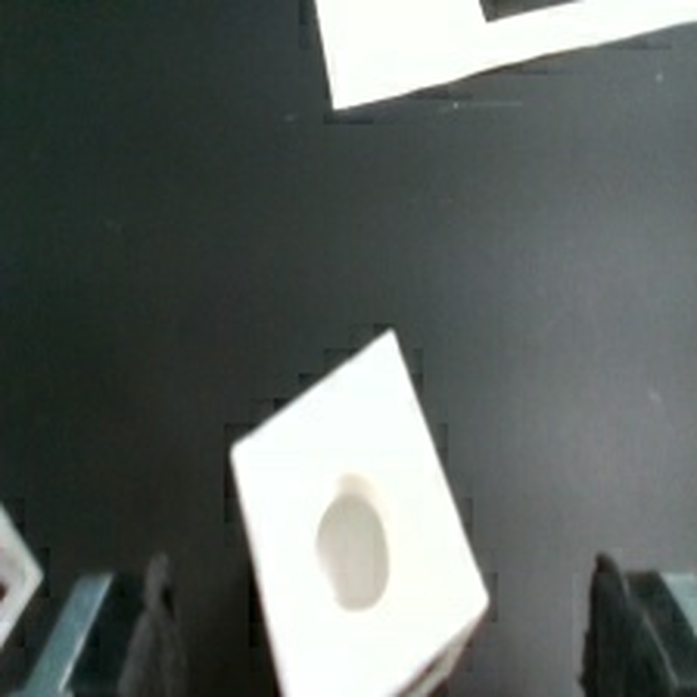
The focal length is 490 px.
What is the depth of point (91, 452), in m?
0.112
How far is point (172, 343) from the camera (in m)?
0.120
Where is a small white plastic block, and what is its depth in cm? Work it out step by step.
Position in the image: (368, 580)
Endpoints: (255, 567), (449, 498)
Span in pixels = √((449 - 255)² + (567 - 498)²) = 206 px
Actual span ≈ 3.1 cm
Depth = focal length · actual span / span in pixels = 490 · 3.1 / 206 = 7.4 cm
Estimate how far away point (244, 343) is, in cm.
12.1
